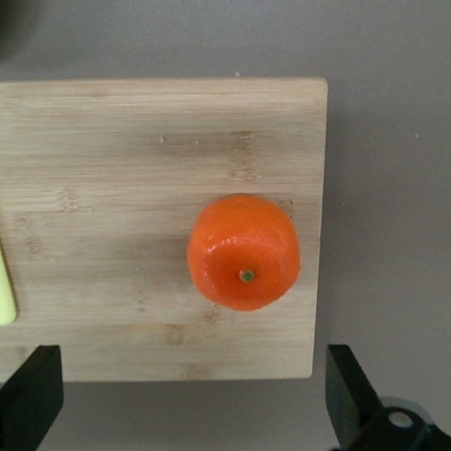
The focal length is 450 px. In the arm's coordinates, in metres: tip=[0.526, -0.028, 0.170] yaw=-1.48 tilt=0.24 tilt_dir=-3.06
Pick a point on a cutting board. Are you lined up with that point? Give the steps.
Cutting board: pixel (105, 168)
Where the gripper would land: (207, 221)
Offset right in the picture ≈ -0.070 m
Offset up in the picture ≈ 0.025 m
Picture right, in the arm's axes = (cos(yaw), sin(yaw)) = (cos(-1.48), sin(-1.48)) = (0.091, -0.996)
Picture up, in the arm's axes = (-sin(yaw), cos(yaw)) = (0.996, 0.091)
Move = offset right · picture right + offset up · picture up = -0.070 · (0.091, -0.996) + 0.025 · (0.996, 0.091) = (0.019, 0.072) m
Target = tip + move = (0.526, -0.028) + (0.019, 0.072) = (0.545, 0.044) m
Distance to move = √(0.019² + 0.072²) = 0.074 m
Lined up (within 0.02 m)? 0.074 ≥ 0.02, so no
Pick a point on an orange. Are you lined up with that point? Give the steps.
Orange: pixel (244, 246)
Where the gripper would land: (207, 221)
Offset right in the picture ≈ 0.023 m
Offset up in the picture ≈ -0.009 m
Picture right, in the arm's axes = (cos(yaw), sin(yaw)) = (cos(-1.48), sin(-1.48)) = (0.091, -0.996)
Picture up, in the arm's axes = (-sin(yaw), cos(yaw)) = (0.996, 0.091)
Move = offset right · picture right + offset up · picture up = 0.023 · (0.091, -0.996) + (-0.009) · (0.996, 0.091) = (-0.007, -0.024) m
Target = tip + move = (0.526, -0.028) + (-0.007, -0.024) = (0.519, -0.052) m
Distance to move = √((-0.007)² + (-0.024)²) = 0.025 m
Lined up (within 0.02 m)? 0.025 ≥ 0.02, so no
